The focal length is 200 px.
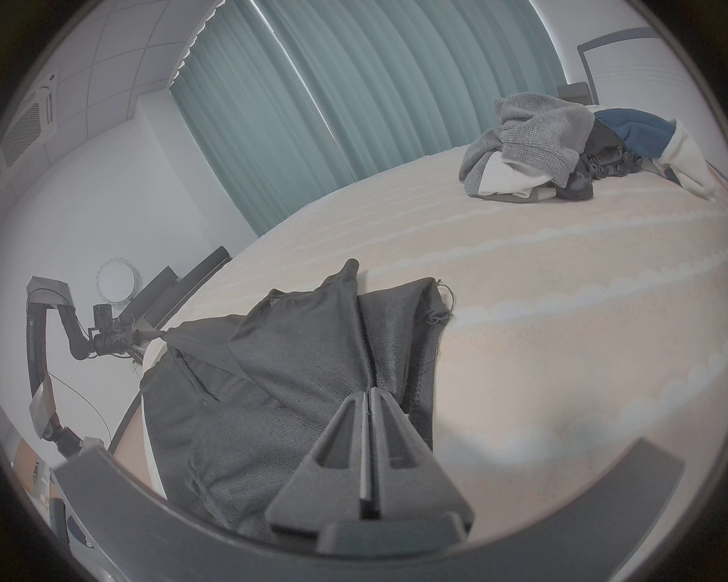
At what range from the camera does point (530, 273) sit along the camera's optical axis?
117 millimetres

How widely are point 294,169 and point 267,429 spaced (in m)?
1.95

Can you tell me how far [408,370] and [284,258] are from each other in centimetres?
40.5

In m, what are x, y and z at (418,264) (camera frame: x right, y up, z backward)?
(0.054, 0.026, -0.186)

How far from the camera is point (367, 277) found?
20.8 centimetres

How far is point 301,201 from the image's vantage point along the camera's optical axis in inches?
69.48

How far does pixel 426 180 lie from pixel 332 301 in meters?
0.44

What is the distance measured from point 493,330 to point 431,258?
97mm

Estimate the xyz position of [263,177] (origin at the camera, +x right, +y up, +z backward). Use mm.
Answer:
(-1016, 1151, -1693)

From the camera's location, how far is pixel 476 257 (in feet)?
0.51

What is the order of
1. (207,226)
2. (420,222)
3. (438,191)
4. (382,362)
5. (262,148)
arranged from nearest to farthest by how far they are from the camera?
(382,362)
(420,222)
(438,191)
(262,148)
(207,226)

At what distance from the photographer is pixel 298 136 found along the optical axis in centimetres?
131.3

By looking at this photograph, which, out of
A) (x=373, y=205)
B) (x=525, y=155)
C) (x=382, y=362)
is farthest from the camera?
(x=373, y=205)

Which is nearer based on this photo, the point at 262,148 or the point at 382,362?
the point at 382,362

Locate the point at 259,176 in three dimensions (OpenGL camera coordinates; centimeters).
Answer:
(-106.3, 117.9, -169.0)

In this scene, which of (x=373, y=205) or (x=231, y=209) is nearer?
(x=373, y=205)

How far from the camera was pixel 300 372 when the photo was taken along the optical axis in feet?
0.42

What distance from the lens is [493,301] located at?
4.63 inches

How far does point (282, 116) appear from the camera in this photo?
1.21 m

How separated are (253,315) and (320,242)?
0.721ft

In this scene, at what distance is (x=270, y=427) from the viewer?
10.8 centimetres

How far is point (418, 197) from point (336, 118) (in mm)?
1365

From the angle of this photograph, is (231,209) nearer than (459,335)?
No
